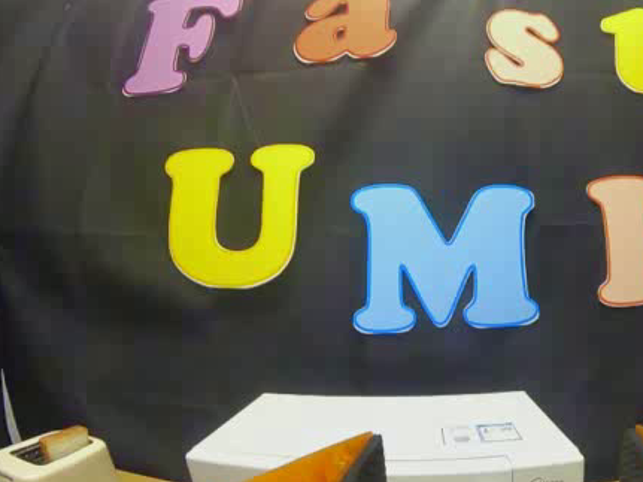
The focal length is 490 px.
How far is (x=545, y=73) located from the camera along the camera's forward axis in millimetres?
894

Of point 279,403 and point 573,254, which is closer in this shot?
point 279,403

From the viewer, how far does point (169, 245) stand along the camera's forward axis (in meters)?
0.93

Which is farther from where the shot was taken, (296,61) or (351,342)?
(296,61)

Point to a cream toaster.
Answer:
(52, 481)

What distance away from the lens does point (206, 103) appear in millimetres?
993

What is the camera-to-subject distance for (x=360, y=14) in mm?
993

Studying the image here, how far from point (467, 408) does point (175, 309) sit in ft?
1.90

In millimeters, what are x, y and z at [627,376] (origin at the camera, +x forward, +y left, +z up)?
(729, -535, -294)

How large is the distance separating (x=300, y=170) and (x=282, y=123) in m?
0.13

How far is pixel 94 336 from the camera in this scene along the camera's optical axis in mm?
906

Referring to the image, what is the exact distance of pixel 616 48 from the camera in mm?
871

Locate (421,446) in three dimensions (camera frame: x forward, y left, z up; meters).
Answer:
(0.440, -0.084, -0.234)

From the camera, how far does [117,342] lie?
0.90 metres

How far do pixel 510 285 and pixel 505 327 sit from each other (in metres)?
0.09

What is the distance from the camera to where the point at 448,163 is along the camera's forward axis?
88.3 cm

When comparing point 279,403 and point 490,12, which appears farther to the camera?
point 490,12

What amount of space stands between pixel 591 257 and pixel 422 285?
321mm
